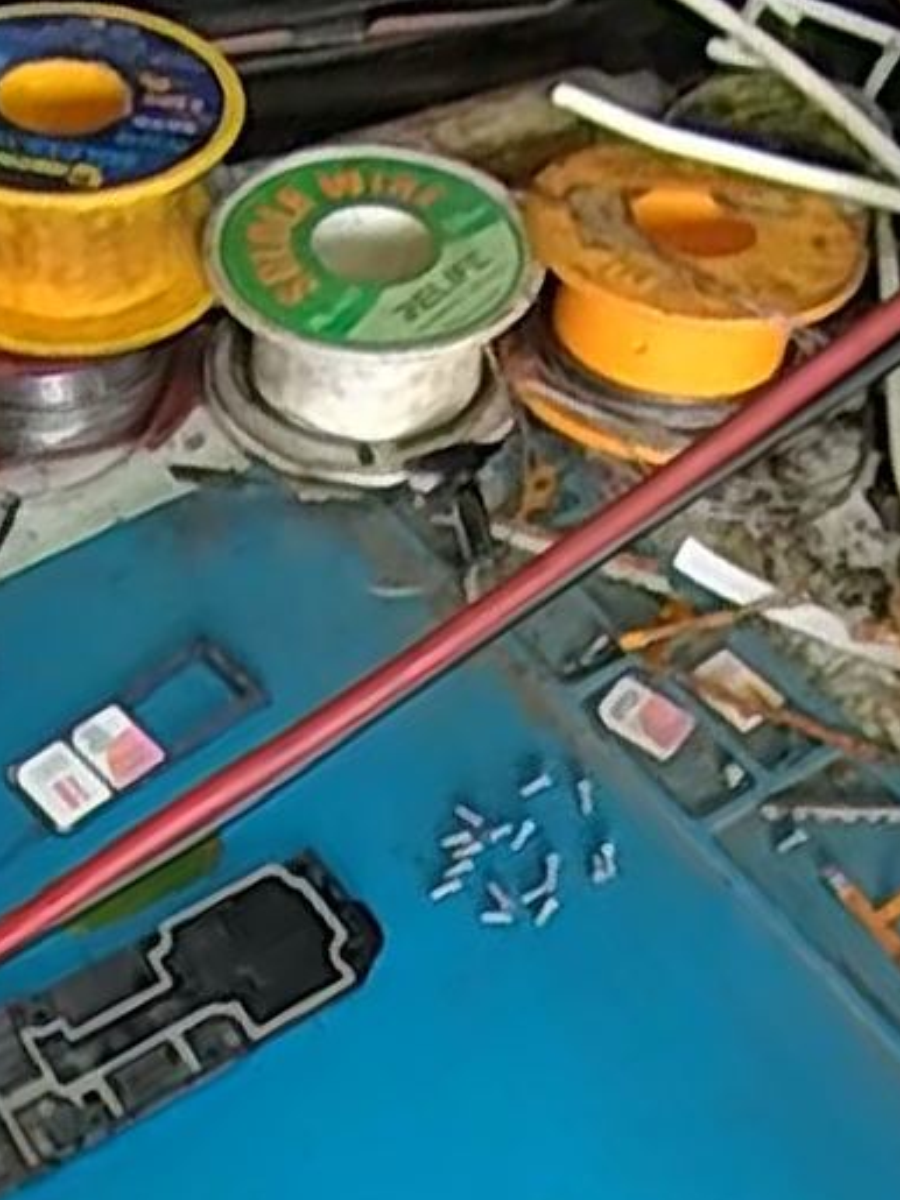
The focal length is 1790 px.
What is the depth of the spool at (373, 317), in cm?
29.7
